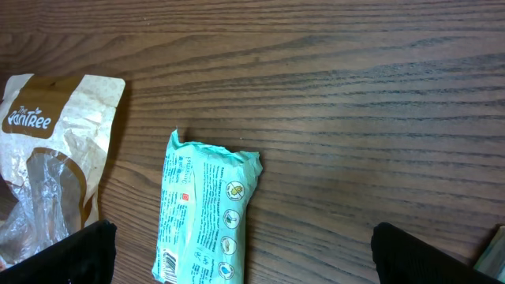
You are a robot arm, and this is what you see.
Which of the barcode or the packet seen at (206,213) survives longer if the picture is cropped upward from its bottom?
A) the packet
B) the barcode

A

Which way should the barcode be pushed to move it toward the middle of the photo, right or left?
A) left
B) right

B

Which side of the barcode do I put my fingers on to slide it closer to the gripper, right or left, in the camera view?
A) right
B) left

B

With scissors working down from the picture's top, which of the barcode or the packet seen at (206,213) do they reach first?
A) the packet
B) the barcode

A

